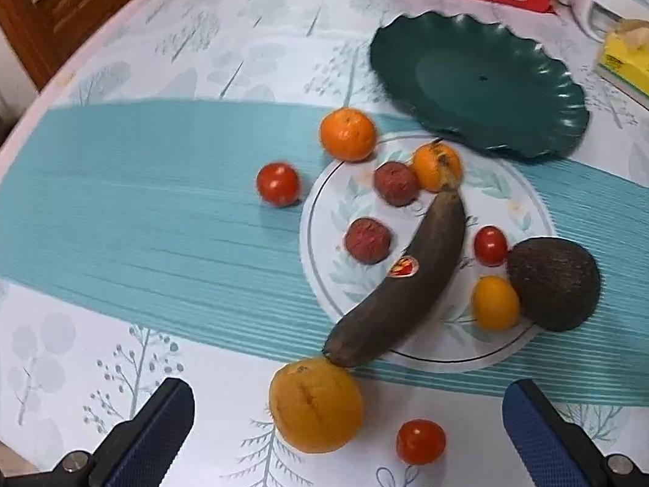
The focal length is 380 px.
To slide the small orange fruit at <347, 133> away from the avocado, which way should I push it, left or right, from the camera's view?
=> Left.
Taking max over x of the image's centre point and the avocado, which would be picked, the object or the centre?
=> The object.
With a dark bar growing down from the image's top, would the small orange fruit at <347, 133> stay uncovered longer than the avocado?
=> No.
